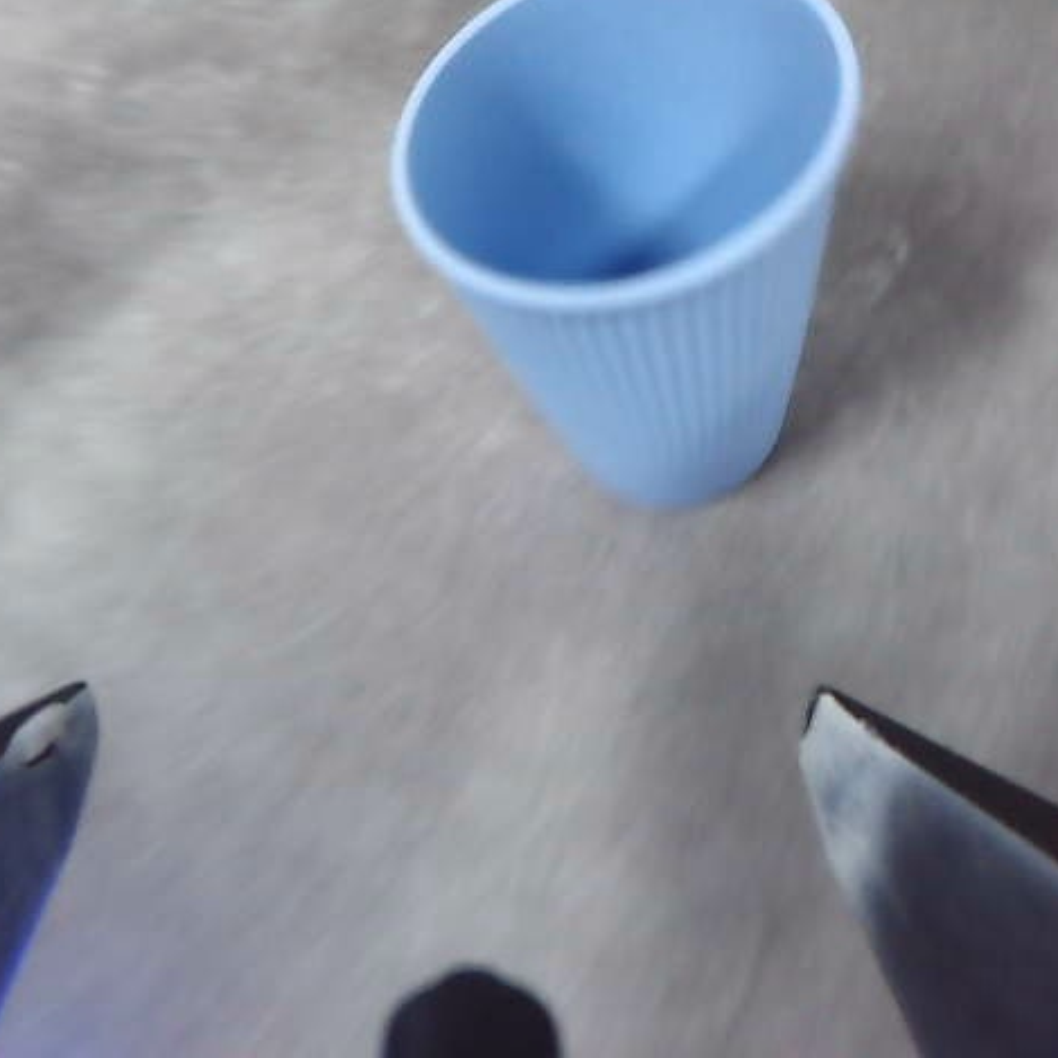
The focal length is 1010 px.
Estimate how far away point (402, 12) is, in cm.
37.8
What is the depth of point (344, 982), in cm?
23.4
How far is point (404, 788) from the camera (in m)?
0.250
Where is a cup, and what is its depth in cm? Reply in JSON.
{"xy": [621, 150], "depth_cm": 22.9}
